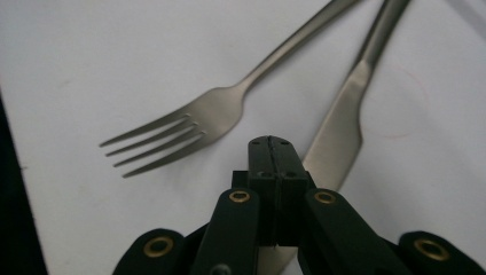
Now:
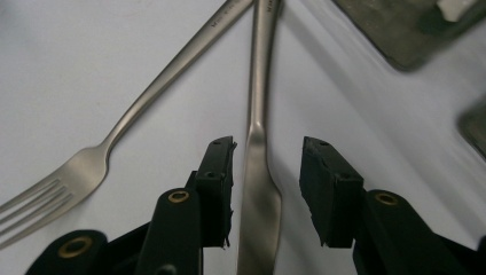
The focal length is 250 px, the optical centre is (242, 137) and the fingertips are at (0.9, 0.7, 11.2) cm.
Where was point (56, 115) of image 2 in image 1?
[183, 52]
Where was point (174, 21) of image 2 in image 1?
out of view
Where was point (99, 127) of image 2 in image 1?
[232, 69]
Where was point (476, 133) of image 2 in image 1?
out of view
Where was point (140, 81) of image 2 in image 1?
[279, 31]
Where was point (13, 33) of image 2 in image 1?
out of view
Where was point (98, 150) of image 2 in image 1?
[231, 91]
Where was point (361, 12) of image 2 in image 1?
out of view
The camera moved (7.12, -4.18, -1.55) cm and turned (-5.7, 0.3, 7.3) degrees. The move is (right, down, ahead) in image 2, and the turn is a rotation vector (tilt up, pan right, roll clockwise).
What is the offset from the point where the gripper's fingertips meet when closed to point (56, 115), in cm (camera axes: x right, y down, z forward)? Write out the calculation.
Match in image 1: (183, 52)
Lens distortion: small
Corrected for the turn = (183, 52) rotated by (5.7, -0.3, -7.3) degrees = (167, 32)
Shift in x = 167 - 56 = 111 px
Pixels from centre = 167 - 242 = -75 px
Depth = (focal length × move right - pixels from centre × move ahead) / shift = (250 × 7.12 - (-75) × (-1.55)) / 111 = (1780 - 116.25) / 111 = 1663.75 / 111 = 15.0 cm
Right of the camera ≈ -11.3 cm
Down from the camera ≈ -1.4 cm
Offset = (right, down, depth) - fingertips = (-11.3, -1.4, 15.0) - (0.9, 0.7, 11.2) = (-12.2, -2.1, 3.8) cm
Between the fingers? no
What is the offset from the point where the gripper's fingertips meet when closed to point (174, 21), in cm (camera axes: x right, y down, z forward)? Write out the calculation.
Match in image 1: out of view, so can't triangulate
Depth by eye ≈ 15.1 cm
Right of the camera = (x - centre x) × depth / focal length = (174 - 242) × 15.1 / 250 = -4.1 cm
Down from the camera = (y - centre y) × depth / focal length = (21 - 137) × 15.1 / 250 = -7.0 cm
Offset = (right, down, depth) - fingertips = (-4.1, -7.0, 15.1) - (0.9, 0.7, 11.2) = (-5.0, -7.7, 3.9) cm
Between the fingers? no
